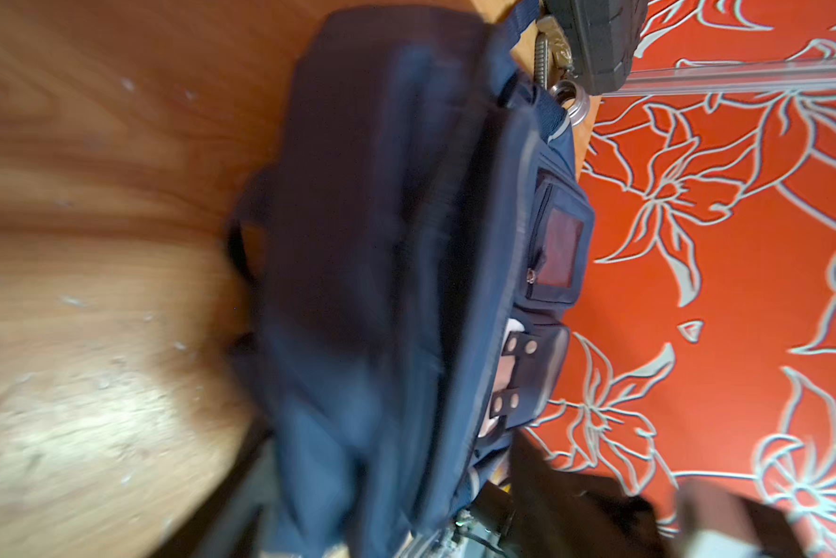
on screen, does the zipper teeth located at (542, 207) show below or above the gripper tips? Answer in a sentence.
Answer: In the image, the zipper teeth located at (542, 207) is above the gripper tips.
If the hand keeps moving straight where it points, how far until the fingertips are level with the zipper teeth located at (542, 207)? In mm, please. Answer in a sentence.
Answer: The forward offset of the zipper teeth located at (542, 207) from the gripper's fingertips along the tool axis is 240 millimeters.
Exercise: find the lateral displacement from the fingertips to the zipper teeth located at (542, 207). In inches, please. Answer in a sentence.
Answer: To be in line with the zipper teeth located at (542, 207), the fingertips should slide 6.0 inches right.
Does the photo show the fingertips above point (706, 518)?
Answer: Yes.
